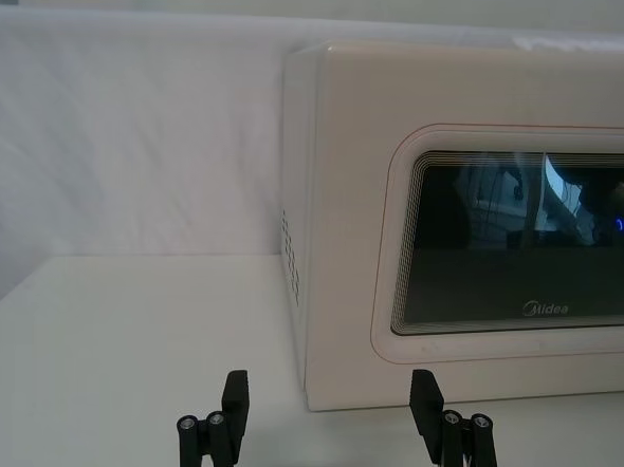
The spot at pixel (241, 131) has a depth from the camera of 51.3 centimeters.
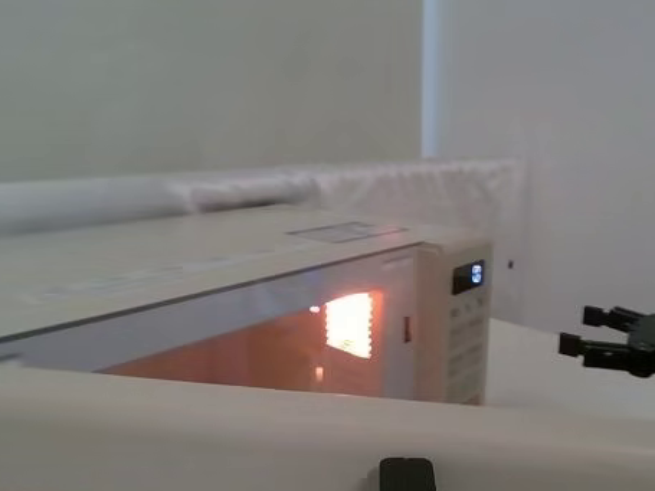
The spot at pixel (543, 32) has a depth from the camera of 101.6 centimeters.
